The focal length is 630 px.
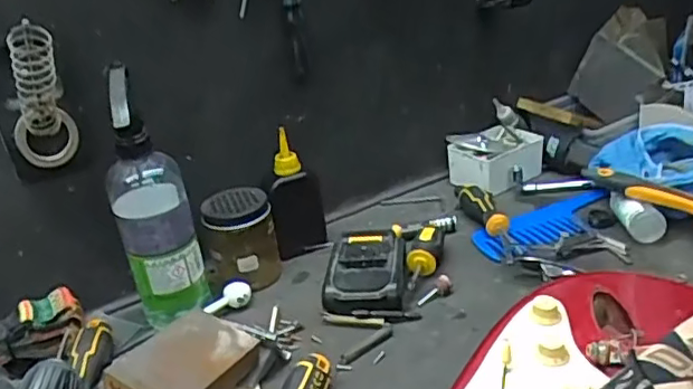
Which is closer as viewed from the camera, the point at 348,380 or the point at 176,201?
the point at 348,380

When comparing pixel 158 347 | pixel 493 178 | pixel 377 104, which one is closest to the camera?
pixel 158 347

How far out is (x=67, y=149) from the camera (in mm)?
564

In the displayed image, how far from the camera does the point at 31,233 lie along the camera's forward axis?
23.65 inches

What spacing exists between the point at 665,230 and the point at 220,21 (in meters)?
0.49

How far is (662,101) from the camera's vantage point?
2.649ft

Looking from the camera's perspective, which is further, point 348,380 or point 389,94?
point 389,94

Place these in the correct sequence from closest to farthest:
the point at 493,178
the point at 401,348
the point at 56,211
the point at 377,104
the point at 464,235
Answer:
the point at 401,348
the point at 56,211
the point at 464,235
the point at 493,178
the point at 377,104

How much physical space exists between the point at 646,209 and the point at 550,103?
10.29 inches

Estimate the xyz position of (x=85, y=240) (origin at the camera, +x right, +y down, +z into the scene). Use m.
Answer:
(-0.258, 0.046, 0.628)

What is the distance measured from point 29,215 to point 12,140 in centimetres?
8.0

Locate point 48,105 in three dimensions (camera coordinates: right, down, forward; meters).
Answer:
(-0.245, -0.073, 0.522)

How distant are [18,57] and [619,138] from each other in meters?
0.65

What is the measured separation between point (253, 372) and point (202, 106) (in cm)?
27.7

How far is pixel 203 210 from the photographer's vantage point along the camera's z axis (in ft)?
2.11

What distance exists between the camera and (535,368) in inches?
17.32

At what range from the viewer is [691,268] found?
60.0 centimetres

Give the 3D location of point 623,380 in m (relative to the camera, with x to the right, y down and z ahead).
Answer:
(0.137, 0.092, 0.315)

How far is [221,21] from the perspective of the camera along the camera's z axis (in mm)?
621

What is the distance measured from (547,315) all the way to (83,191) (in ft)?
1.42

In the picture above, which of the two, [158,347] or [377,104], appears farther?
[377,104]

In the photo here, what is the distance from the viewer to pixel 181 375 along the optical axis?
478 mm

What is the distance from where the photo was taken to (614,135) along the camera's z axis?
78.4 centimetres
